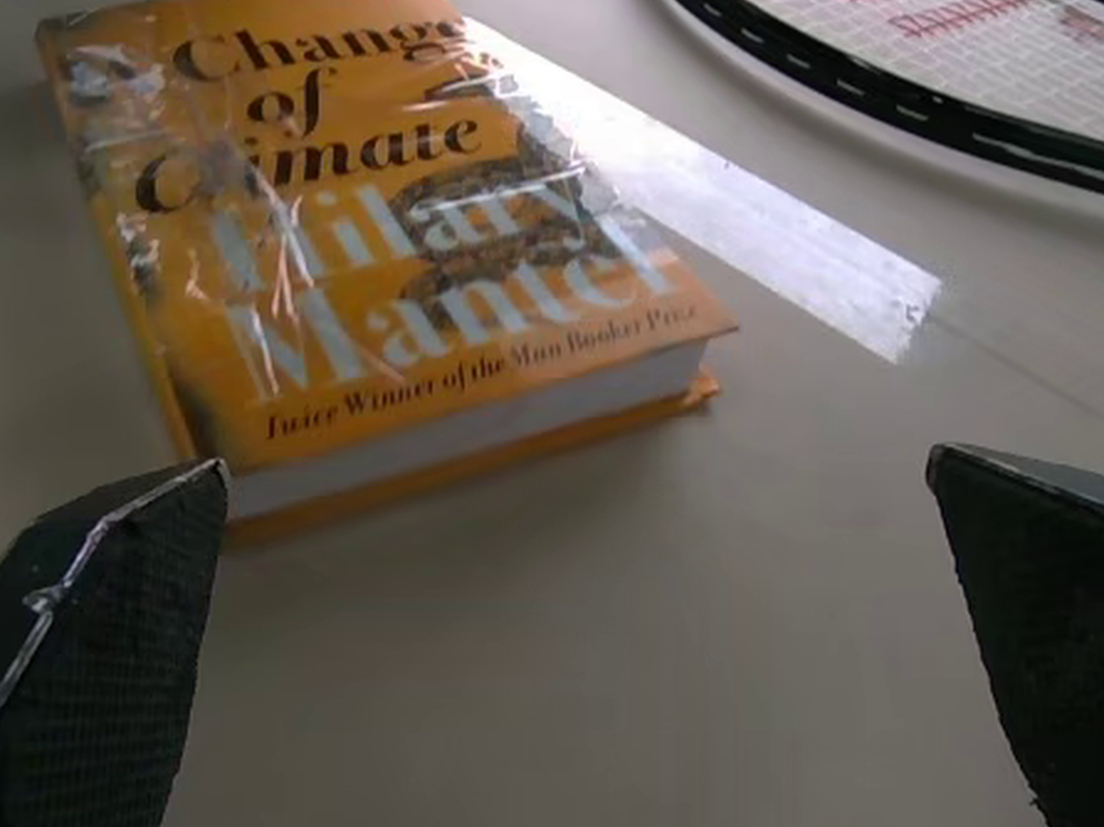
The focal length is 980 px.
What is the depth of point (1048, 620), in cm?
8.0
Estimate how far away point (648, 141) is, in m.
0.365
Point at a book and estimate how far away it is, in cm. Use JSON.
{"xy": [393, 292], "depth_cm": 25.6}
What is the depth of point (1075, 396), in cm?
29.7
